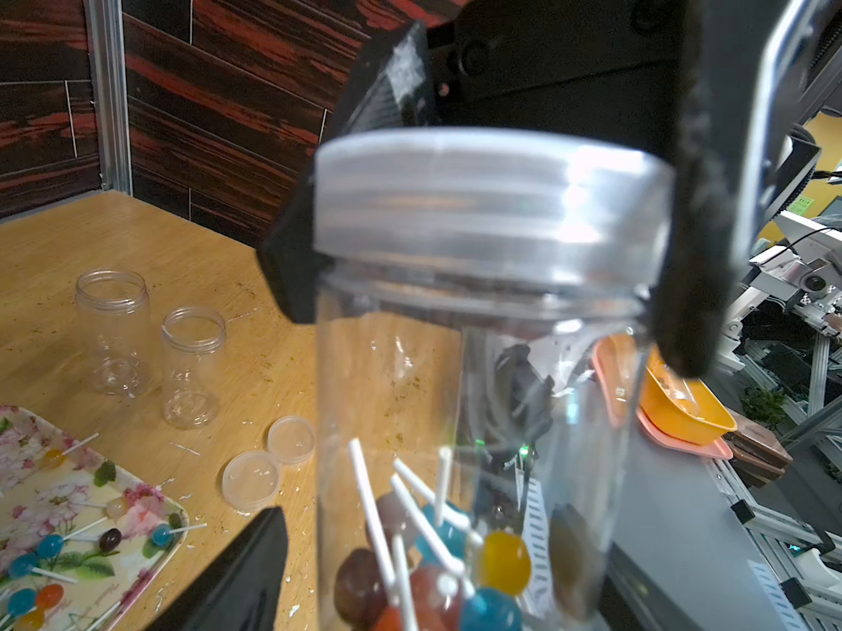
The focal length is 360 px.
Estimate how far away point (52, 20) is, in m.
0.492
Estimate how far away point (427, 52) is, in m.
0.092
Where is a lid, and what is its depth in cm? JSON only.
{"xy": [292, 436], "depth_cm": 41.7}
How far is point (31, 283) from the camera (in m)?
0.440
